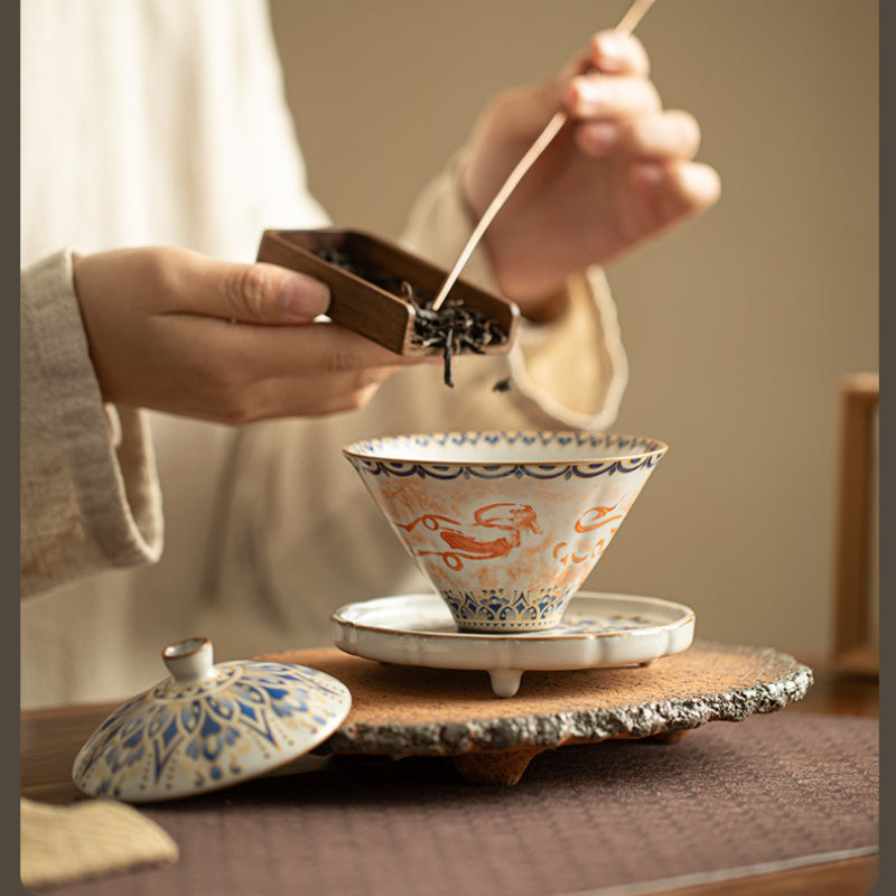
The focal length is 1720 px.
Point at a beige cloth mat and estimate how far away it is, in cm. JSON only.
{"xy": [87, 841], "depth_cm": 47.5}
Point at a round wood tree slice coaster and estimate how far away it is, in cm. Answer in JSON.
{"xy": [549, 702], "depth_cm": 54.4}
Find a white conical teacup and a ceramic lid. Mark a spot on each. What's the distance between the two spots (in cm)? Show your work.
White conical teacup: at (506, 514), depth ≈ 55.0 cm
Ceramic lid: at (208, 727), depth ≈ 50.6 cm
Difference in the image plane ≈ 10.8 cm
Depth difference = 55.0 - 50.6 = 4.4 cm
Straight-line distance = √(difference in the image plane² + depth difference²) = √(10.8² + 4.4²) = 11.7 cm
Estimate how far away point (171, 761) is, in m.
0.51
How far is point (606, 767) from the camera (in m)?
0.56
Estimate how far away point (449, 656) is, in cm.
54.9
